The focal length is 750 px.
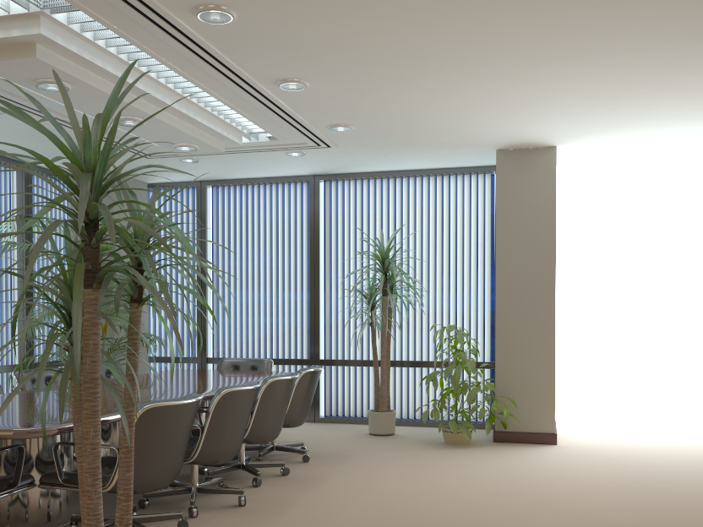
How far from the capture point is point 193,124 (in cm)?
641

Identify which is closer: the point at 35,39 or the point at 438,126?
the point at 35,39

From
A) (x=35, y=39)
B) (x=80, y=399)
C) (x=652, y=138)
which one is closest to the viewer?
(x=80, y=399)

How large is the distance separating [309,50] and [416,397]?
5.04m

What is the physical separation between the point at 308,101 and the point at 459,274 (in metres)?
3.47

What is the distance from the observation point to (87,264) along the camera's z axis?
206cm

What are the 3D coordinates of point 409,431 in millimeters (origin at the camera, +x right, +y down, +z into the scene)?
(662, 1914, 8384)

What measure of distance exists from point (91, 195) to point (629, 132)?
6142 mm

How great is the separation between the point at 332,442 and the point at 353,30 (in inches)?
175

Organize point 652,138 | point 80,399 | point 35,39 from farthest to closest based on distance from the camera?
1. point 652,138
2. point 35,39
3. point 80,399

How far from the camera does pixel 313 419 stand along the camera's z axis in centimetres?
904

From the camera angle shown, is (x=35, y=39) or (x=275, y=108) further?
(x=275, y=108)

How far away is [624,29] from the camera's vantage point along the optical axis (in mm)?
4624

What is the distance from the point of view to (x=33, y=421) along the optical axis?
13.1ft

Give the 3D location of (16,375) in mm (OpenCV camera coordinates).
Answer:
(-2824, 942, 6193)

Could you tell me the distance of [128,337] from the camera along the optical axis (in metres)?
2.30

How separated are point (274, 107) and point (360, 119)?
2.73 ft

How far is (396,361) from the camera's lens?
29.1ft

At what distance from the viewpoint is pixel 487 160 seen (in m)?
8.43

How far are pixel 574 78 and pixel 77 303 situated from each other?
457 centimetres

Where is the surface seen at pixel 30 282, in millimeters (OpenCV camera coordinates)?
(-905, 54, 2097)

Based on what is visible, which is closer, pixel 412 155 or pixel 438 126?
pixel 438 126

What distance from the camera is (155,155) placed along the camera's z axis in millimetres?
8052
